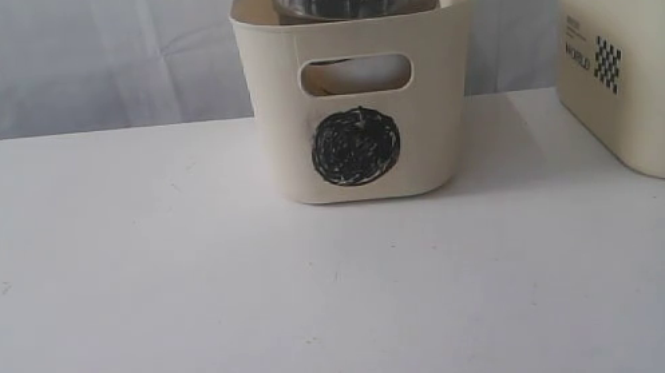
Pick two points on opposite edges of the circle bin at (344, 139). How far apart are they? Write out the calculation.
Actual span ≈ 15.6 cm
Edge pixels: (250, 92), (463, 92)
Apparent span = 463 − 250 = 213 px
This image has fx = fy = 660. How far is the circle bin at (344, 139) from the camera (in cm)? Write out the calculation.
Depth = focal length × actual span / apparent span = 660 × 15.6 / 213 = 48.3 cm
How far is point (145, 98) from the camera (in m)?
0.77
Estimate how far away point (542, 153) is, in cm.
57.6
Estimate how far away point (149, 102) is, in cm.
77.3
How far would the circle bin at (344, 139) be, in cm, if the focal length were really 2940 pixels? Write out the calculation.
Depth = focal length × actual span / apparent span = 2940 × 15.6 / 213 = 215.3 cm
